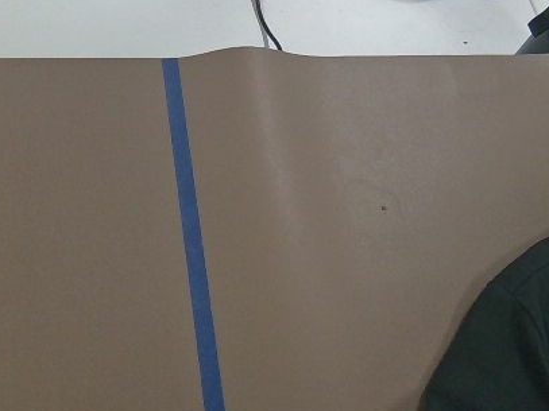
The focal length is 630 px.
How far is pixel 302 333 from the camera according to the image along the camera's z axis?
348 mm

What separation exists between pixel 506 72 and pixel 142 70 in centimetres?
26.5

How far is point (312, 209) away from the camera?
1.243 ft

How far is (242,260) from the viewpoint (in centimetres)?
35.7

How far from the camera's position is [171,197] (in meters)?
0.363

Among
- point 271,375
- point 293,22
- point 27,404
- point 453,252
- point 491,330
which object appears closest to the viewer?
point 27,404

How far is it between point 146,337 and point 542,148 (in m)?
0.299

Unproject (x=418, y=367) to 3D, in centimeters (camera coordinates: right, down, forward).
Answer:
(8.2, 9.1, 35.5)

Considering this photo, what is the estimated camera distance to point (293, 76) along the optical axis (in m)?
0.414

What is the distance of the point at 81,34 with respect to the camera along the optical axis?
20.27 inches

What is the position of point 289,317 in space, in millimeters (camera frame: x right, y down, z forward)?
(8, 62, 350)

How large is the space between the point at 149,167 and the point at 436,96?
0.206 meters

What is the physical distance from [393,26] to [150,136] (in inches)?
12.59

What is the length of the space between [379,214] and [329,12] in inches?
10.75

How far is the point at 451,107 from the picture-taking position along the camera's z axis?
17.08 inches

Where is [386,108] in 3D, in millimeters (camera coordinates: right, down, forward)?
(76, -66, 421)

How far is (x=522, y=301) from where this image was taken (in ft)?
1.217

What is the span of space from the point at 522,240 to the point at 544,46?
0.222 meters

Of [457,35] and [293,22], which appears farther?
[457,35]

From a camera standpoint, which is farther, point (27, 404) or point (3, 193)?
point (3, 193)

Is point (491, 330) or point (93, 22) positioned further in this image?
point (93, 22)

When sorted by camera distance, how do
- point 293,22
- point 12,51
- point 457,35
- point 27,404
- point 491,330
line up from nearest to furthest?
point 27,404, point 491,330, point 12,51, point 293,22, point 457,35

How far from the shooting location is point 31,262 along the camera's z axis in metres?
0.333
